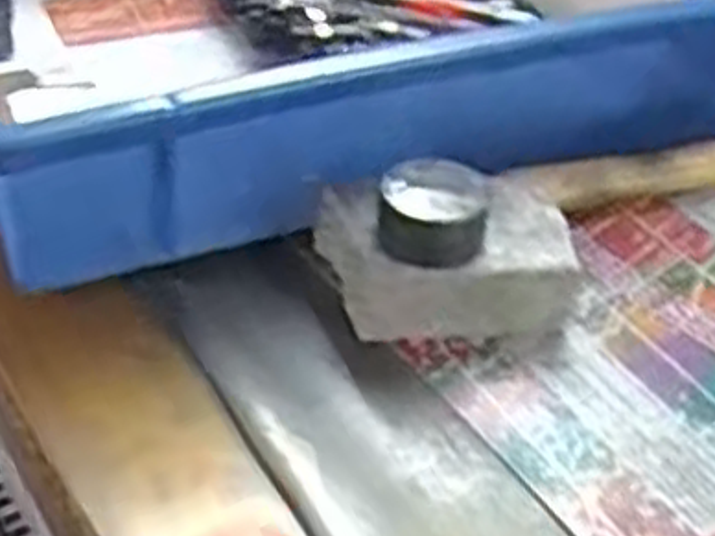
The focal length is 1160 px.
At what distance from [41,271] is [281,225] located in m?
0.088

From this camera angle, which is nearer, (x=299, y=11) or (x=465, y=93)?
(x=465, y=93)

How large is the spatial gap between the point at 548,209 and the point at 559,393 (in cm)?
7.0

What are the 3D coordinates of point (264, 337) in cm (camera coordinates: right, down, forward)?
(-3.2, 2.4, 40.2)

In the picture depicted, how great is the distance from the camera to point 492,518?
0.347 m

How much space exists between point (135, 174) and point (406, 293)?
9.9 centimetres

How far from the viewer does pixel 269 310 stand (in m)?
0.411

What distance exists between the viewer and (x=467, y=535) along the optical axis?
1.120 ft

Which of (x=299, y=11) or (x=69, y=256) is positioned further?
(x=299, y=11)

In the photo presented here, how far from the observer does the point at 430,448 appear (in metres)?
0.366

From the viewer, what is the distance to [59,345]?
16.05 inches

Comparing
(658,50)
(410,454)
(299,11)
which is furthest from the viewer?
(299,11)

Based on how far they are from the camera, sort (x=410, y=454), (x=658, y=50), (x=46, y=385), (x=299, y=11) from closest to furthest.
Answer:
(x=410, y=454) → (x=46, y=385) → (x=658, y=50) → (x=299, y=11)

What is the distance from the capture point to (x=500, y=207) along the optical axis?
1.348 ft

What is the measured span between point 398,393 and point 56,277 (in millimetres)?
127

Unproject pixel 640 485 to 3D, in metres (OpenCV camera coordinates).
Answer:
(0.087, 0.066, 0.359)

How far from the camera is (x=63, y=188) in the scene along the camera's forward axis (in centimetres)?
37.2

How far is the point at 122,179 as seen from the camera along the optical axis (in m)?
0.381

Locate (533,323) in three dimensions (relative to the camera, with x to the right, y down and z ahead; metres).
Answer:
(0.062, 0.019, 0.408)

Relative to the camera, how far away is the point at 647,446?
14.64 inches

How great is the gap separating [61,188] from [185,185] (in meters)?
0.044

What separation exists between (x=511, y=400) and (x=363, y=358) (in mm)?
52

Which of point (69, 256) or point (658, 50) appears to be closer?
point (69, 256)
